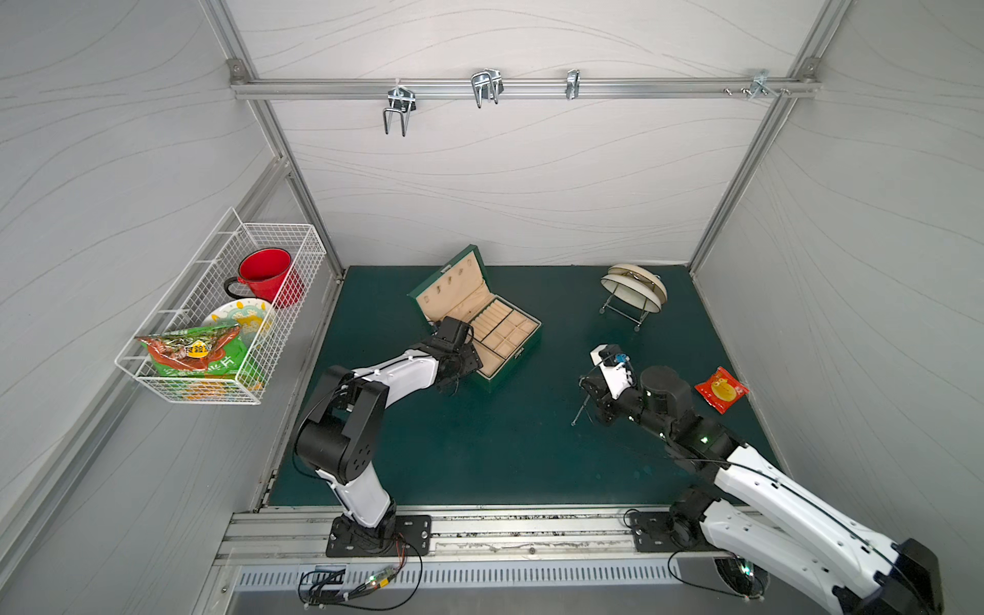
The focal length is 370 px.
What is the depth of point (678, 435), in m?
0.587
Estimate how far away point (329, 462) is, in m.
0.467
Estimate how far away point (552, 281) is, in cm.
107.2
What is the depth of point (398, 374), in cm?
57.2
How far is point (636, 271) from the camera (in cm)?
97.6
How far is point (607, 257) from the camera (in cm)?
124.1
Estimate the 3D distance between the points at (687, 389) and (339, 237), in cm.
103.7
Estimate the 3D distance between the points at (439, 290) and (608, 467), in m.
0.577
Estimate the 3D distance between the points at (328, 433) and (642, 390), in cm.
46.3
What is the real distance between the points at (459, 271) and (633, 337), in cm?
52.9
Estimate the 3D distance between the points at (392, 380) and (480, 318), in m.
0.508
